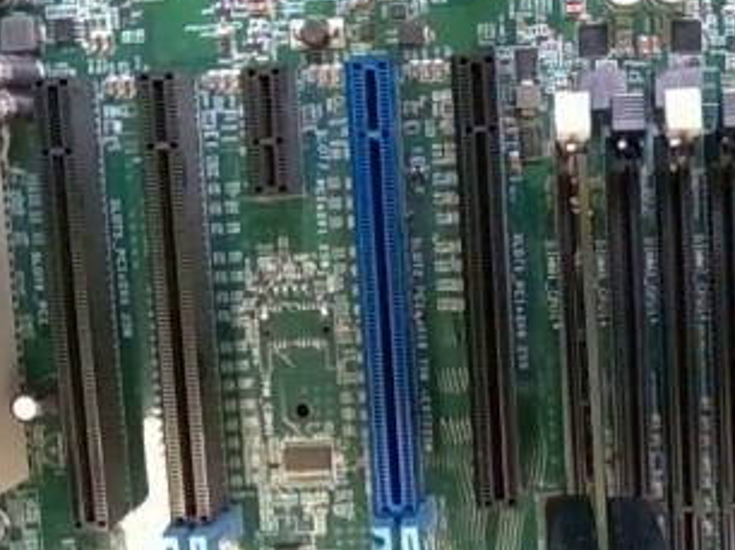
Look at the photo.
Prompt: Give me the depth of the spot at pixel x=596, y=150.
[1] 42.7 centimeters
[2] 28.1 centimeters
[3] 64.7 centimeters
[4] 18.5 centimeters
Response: [4]

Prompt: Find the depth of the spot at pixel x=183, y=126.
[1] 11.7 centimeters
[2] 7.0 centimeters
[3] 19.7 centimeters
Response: [3]

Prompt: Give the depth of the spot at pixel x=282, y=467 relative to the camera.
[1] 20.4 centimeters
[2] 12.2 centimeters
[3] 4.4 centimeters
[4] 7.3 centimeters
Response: [1]

